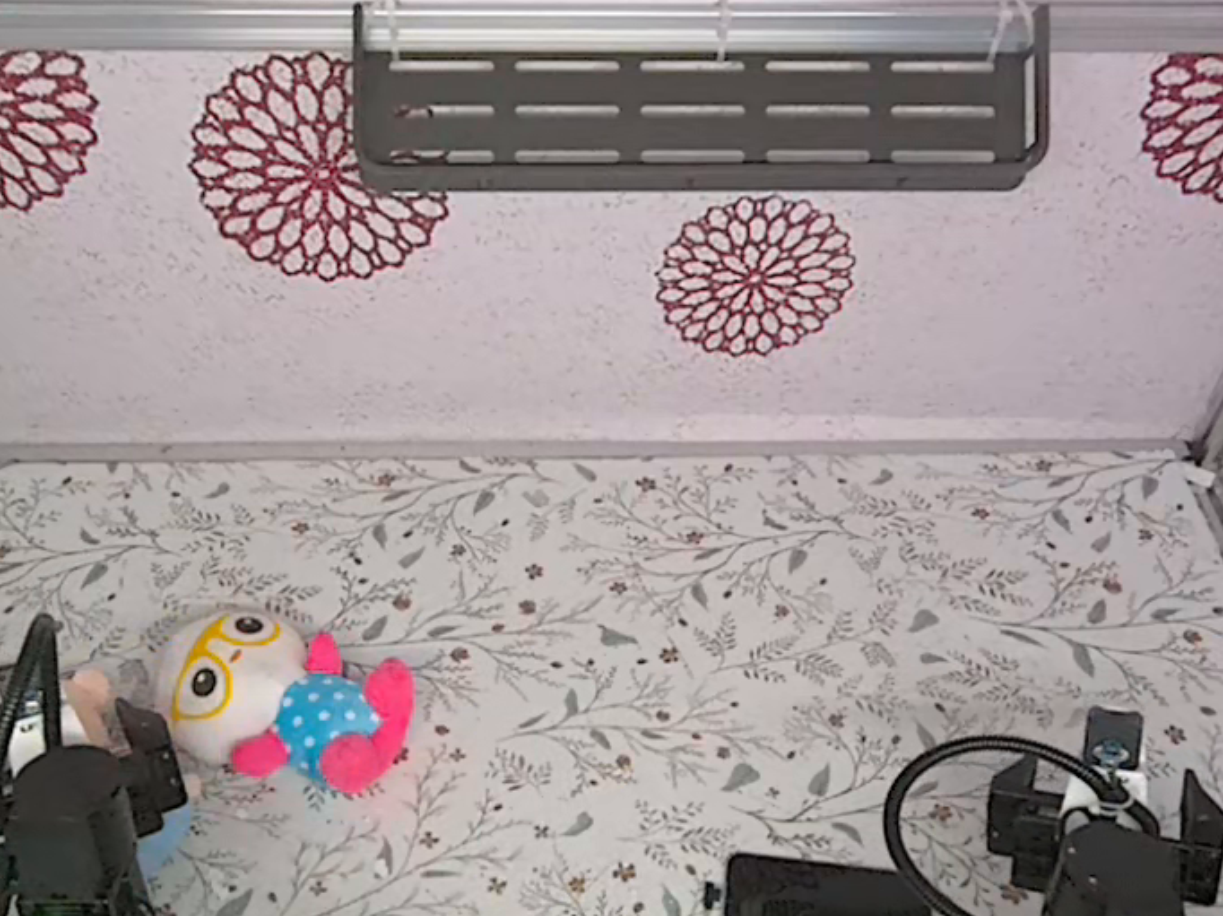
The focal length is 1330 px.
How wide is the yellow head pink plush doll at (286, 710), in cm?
11.2
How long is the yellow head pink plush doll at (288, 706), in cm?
18.6
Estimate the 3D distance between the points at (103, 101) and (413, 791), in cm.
57.3
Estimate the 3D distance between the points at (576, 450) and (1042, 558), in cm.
42.7
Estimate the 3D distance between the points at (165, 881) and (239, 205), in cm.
53.6
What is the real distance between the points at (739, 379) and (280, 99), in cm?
47.8
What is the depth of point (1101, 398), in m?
1.248
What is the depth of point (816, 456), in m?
1.234
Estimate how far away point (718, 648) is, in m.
1.100
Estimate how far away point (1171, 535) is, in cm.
117.9
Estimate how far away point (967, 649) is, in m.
1.096
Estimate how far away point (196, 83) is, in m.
1.000
